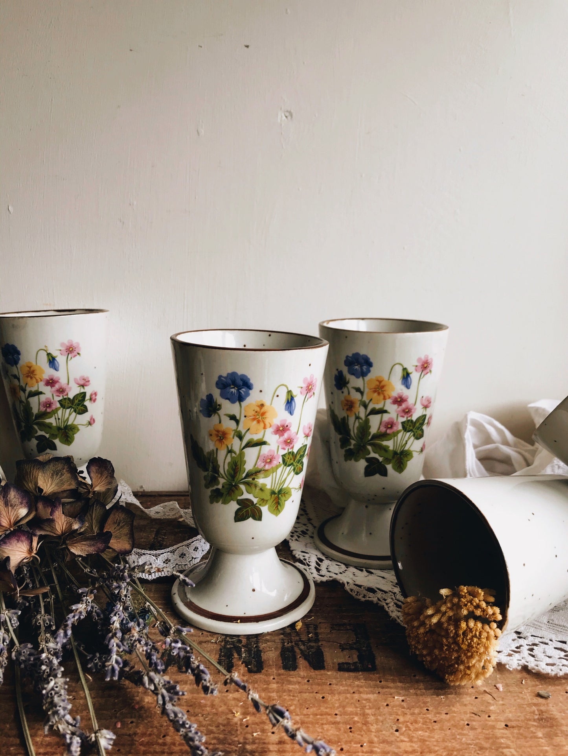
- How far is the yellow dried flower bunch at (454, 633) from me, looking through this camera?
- Roughly 34.7 cm.
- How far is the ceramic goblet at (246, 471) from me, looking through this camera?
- Roughly 38.2 cm.
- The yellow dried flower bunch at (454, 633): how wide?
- I'd estimate 4.4 cm.
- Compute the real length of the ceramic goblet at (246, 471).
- It comes to about 14.6 cm.
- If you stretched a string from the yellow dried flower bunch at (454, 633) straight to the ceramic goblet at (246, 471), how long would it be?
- 11.7 cm
